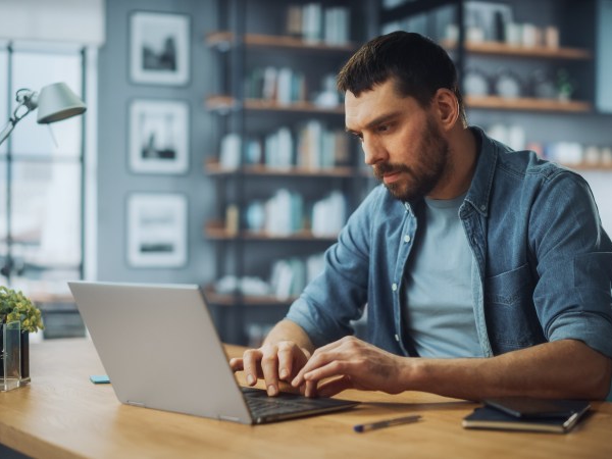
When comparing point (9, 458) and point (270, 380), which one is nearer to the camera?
point (270, 380)

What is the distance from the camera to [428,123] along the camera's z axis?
205cm

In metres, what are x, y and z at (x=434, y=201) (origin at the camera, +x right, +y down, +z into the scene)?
(0.29, -0.06, 2.19)

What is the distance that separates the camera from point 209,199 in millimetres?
6693

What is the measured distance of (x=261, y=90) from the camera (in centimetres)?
641

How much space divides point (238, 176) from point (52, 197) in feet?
4.54

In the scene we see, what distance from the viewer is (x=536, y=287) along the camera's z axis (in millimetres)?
1910

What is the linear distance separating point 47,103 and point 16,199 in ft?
13.9

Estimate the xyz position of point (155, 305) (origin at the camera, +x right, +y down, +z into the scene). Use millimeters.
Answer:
(-227, 115, 1453)

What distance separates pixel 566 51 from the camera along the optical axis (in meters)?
6.69

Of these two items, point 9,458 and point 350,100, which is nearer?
point 350,100

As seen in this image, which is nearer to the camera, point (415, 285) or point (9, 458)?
point (415, 285)

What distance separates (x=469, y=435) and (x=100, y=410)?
2.08 ft

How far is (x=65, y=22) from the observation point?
6.28 meters

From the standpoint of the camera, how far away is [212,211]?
670cm

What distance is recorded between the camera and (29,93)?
2621 mm

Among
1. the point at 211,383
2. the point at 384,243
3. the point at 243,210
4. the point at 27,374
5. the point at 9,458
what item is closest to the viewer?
the point at 211,383

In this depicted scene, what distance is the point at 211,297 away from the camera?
21.0 ft

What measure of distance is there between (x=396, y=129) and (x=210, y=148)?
4778 mm

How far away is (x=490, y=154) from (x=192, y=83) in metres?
4.77

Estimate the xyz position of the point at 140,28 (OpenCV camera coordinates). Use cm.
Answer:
(-112, -137, 654)

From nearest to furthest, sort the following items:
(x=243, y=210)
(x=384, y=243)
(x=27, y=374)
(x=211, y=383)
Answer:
1. (x=211, y=383)
2. (x=27, y=374)
3. (x=384, y=243)
4. (x=243, y=210)

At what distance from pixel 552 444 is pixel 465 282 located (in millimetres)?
837
